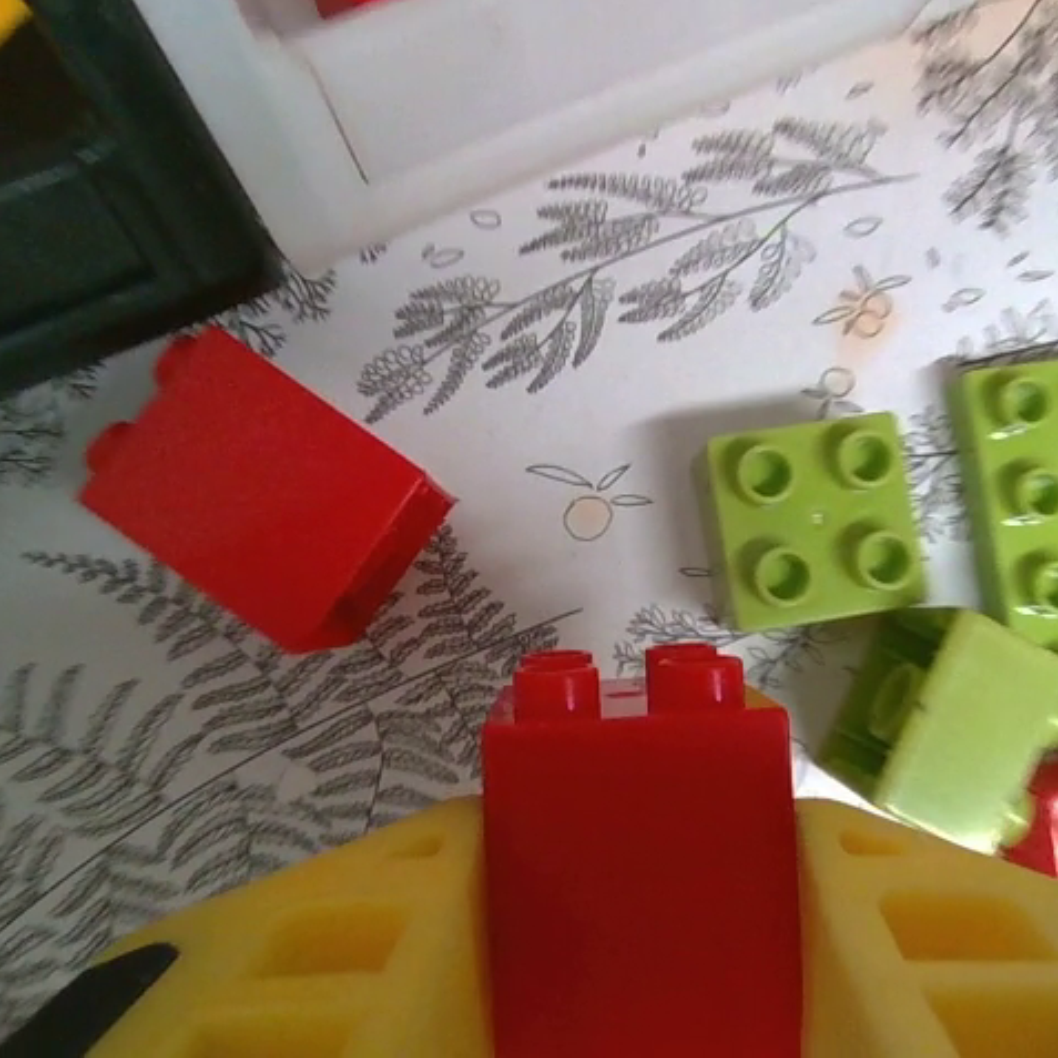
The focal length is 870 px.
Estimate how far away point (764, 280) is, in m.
0.160
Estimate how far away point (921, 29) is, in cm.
16.7
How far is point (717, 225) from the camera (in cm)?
16.1
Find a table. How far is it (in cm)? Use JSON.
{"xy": [642, 285], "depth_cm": 15.9}
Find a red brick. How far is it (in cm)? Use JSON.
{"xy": [642, 817], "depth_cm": 8.5}
